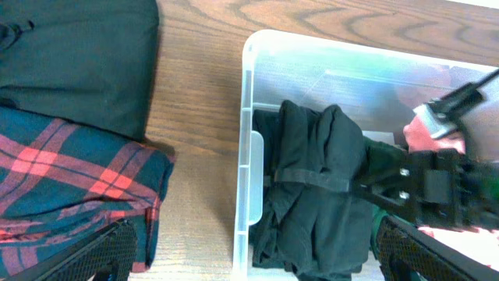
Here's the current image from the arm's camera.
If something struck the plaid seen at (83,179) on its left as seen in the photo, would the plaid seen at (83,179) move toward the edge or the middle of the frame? The middle
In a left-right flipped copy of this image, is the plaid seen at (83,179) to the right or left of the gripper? Right
